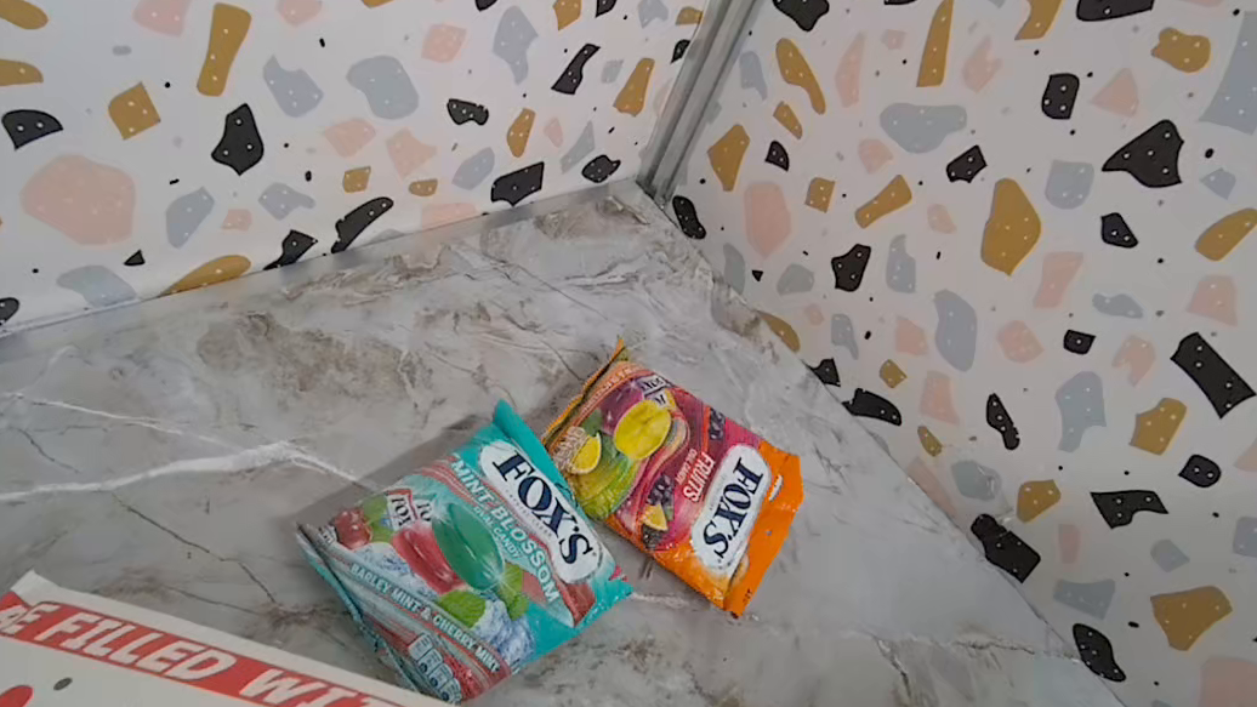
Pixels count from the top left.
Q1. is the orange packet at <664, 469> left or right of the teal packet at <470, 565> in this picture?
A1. right

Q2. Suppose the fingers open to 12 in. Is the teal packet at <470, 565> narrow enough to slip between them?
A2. yes

